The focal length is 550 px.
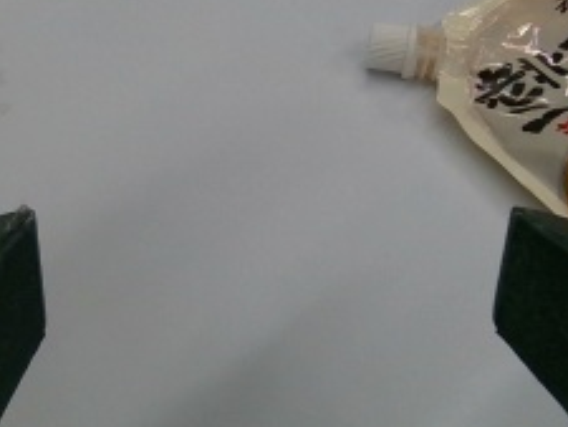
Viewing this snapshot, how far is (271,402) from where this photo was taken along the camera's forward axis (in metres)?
0.151

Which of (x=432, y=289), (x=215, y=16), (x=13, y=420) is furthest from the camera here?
(x=215, y=16)

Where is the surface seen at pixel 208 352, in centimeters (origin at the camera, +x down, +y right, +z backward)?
(4.0, -2.2, -15.9)

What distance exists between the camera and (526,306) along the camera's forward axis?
3.71 inches

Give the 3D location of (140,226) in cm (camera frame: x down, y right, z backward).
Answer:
(0.4, -5.0, -18.4)

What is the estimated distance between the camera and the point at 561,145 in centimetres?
18.3

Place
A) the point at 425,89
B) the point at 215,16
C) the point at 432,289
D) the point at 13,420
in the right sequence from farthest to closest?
1. the point at 215,16
2. the point at 425,89
3. the point at 432,289
4. the point at 13,420

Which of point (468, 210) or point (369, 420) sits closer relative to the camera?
point (369, 420)

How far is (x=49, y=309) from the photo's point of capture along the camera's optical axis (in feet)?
0.546

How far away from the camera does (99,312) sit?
16.6 centimetres

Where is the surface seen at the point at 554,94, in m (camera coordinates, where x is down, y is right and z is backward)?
(-0.041, 0.091, -0.200)

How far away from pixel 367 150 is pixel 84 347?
0.384ft

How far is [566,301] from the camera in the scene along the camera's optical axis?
86mm

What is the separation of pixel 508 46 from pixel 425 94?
3.5 cm

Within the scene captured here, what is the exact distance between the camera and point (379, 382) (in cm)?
15.4

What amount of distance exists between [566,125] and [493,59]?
40 millimetres

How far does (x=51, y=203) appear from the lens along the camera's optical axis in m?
0.190

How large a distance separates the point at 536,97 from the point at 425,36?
1.73 inches

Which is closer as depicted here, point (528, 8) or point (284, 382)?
point (284, 382)

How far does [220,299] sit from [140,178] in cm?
5.8

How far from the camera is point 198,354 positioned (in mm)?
158

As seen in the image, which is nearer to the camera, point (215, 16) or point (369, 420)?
point (369, 420)

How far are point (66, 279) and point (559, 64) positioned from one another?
0.190 metres
